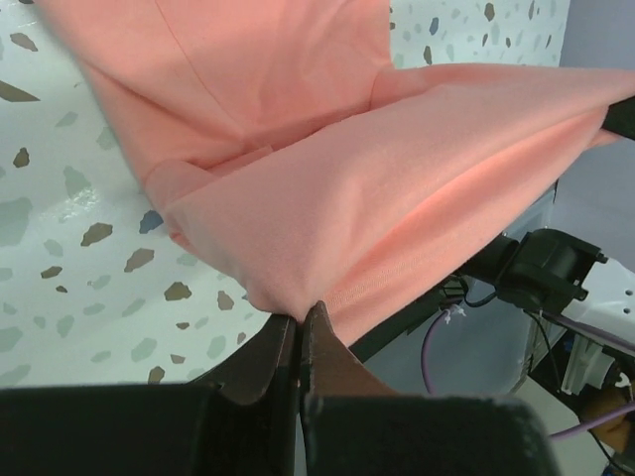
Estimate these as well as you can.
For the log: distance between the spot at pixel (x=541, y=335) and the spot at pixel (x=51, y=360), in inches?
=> 39 in
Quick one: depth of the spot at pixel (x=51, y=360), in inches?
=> 9 in
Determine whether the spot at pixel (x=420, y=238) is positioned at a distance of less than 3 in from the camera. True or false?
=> false
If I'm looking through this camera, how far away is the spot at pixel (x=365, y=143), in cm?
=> 16 cm
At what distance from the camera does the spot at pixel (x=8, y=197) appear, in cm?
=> 20 cm
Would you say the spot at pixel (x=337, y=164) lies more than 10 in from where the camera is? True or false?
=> false
